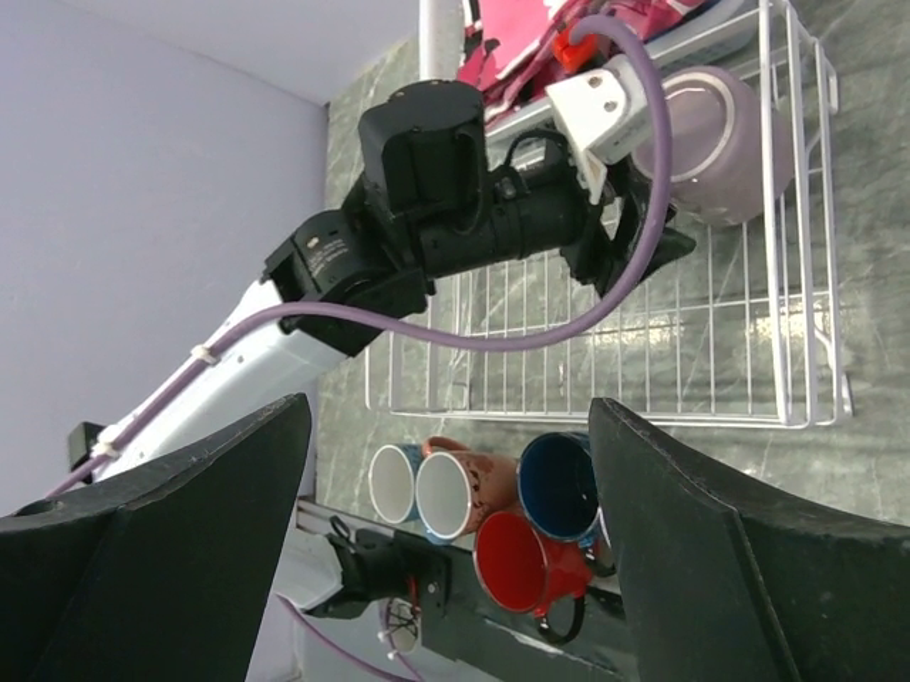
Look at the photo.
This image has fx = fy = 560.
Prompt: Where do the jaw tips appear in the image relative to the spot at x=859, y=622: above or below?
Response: above

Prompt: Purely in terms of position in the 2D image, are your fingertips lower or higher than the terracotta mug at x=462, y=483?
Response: higher

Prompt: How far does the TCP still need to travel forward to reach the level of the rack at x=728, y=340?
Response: 20.9 cm

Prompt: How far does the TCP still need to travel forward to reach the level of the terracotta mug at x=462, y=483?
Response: 16.6 cm

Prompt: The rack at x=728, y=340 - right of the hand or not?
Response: yep

